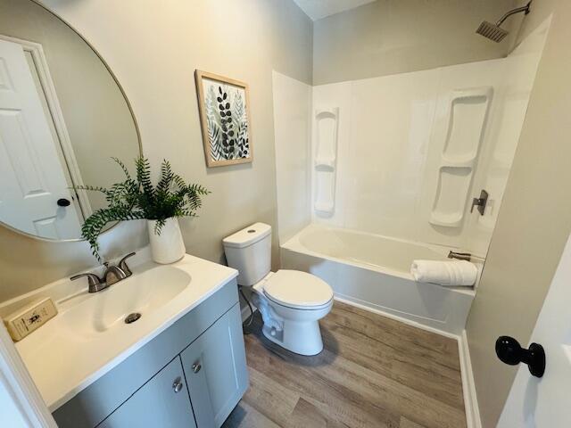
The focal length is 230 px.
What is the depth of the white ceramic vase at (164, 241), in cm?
107.8
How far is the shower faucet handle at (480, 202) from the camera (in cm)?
165.3
